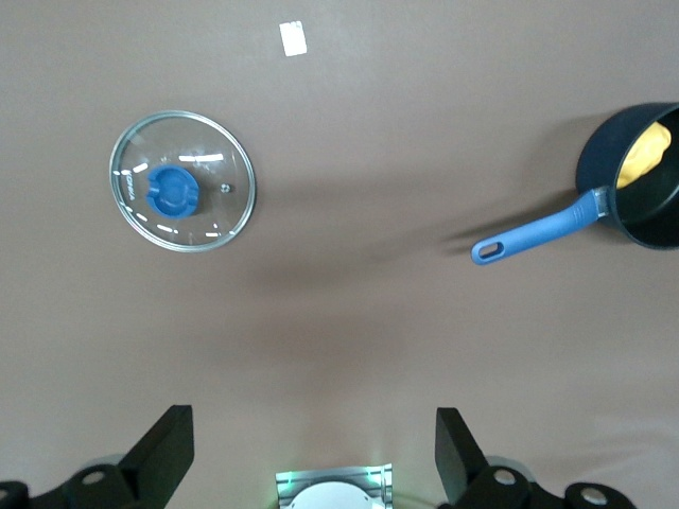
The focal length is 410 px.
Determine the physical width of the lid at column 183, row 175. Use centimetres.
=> 17.1 centimetres
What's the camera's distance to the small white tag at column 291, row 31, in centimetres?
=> 44.8 centimetres
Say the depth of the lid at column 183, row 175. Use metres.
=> 0.451 metres
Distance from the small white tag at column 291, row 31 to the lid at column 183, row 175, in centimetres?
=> 19.8 centimetres
